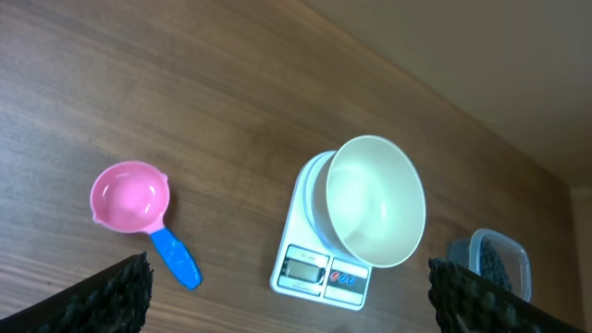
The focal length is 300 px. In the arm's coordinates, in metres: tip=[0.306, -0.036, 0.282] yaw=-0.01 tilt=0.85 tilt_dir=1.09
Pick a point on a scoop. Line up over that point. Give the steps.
Scoop: at (130, 194)
Going straight down, the gripper lands at: (181, 258)
Error right in the image ≈ -0.060 m
Error up in the image ≈ 0.067 m
Image right, in the arm's axes = (cos(yaw), sin(yaw)) = (cos(-0.01), sin(-0.01)) = (1.000, -0.010)
Image up, in the arm's axes = (-sin(yaw), cos(yaw)) = (0.010, 1.000)
Move = error right * image right + error up * image up = -0.060 * (1.000, -0.010) + 0.067 * (0.010, 1.000) = (-0.059, 0.068) m
New position = tip + move = (0.306, -0.036) + (-0.059, 0.068) = (0.247, 0.032) m
Distance to move = sqrt((-0.059)^2 + 0.068^2) = 0.090 m
Already lined up (within 0.02 m)? 0.090 >= 0.02, so no
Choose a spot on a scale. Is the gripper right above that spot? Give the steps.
Scale: at (319, 276)
Going straight down, the gripper lands at: (181, 258)
Error right in the image ≈ 0.181 m
Error up in the image ≈ -0.024 m
Image right, in the arm's axes = (cos(yaw), sin(yaw)) = (cos(-0.01), sin(-0.01)) = (1.000, -0.010)
Image up, in the arm's axes = (-sin(yaw), cos(yaw)) = (0.010, 1.000)
Move = error right * image right + error up * image up = 0.181 * (1.000, -0.010) + (-0.024) * (0.010, 1.000) = (0.181, -0.026) m
New position = tip + move = (0.306, -0.036) + (0.181, -0.026) = (0.487, -0.062) m
Distance to move = sqrt(0.181^2 + (-0.026)^2) = 0.183 m
Lined up (within 0.02 m)? 0.183 >= 0.02, so no
